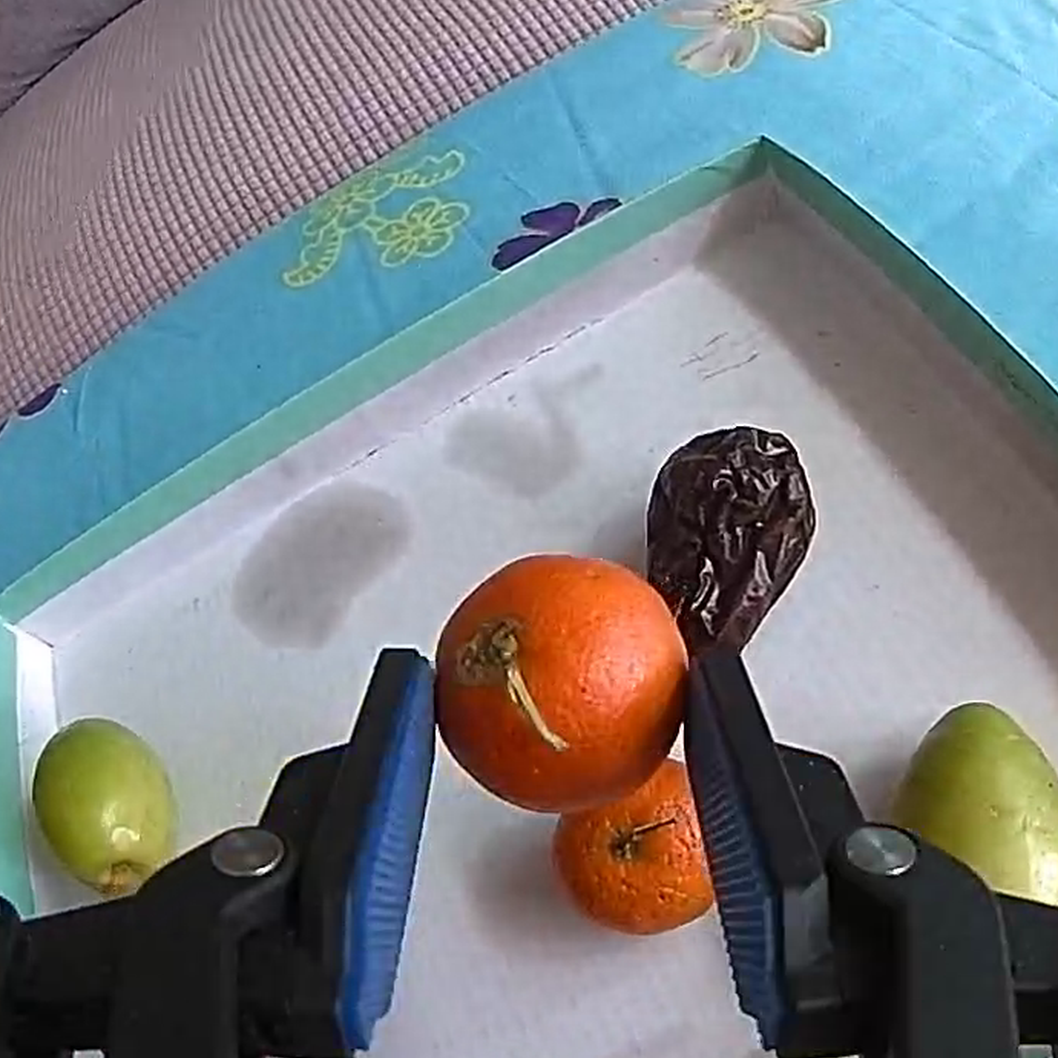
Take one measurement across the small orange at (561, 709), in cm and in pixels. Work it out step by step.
Physical size ≈ 3.4 cm
Endpoints: (561, 557), (561, 811)
Apparent size = 811 - 557 = 254 px
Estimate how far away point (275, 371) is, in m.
0.32
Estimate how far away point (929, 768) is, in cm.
15.1
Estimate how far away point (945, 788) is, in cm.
14.5
